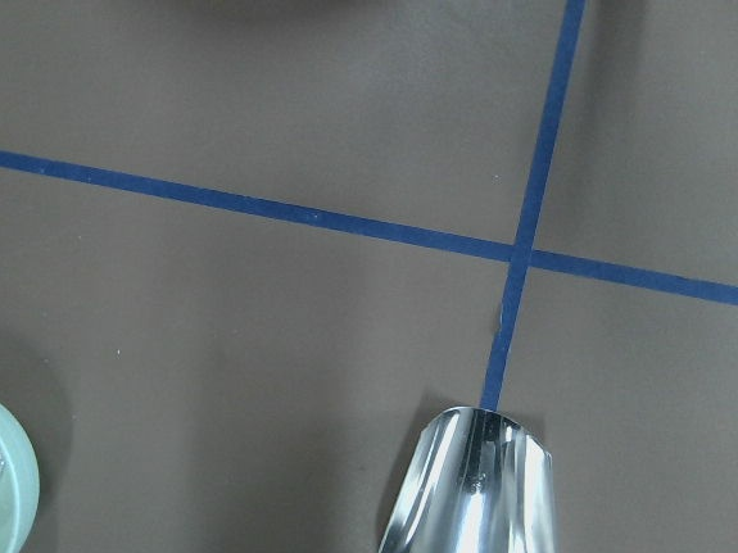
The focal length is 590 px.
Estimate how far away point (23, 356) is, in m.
0.365
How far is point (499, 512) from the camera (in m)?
0.316
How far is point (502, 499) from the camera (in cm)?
31.8
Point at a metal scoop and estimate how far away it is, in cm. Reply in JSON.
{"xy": [469, 544], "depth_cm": 31.4}
